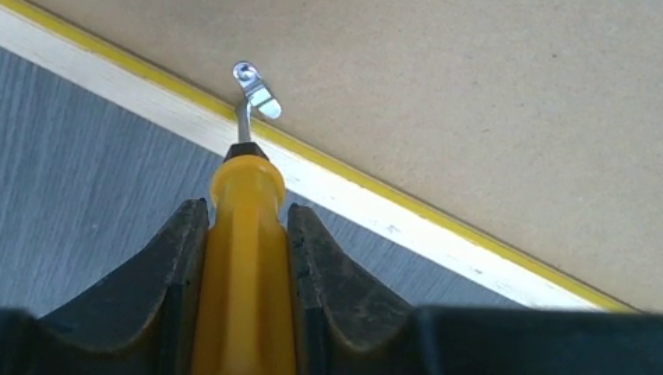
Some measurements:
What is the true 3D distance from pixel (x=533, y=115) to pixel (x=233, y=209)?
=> 12.4 cm
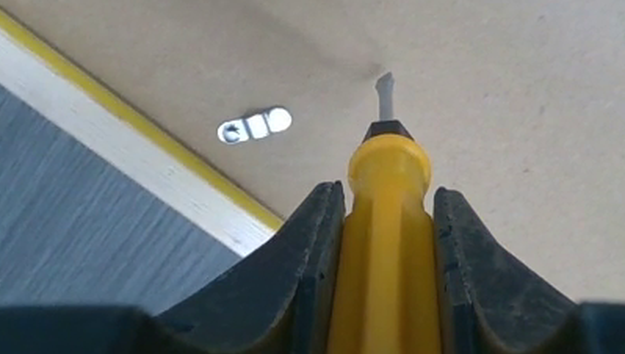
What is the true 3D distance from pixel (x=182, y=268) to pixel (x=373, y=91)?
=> 9.7 cm
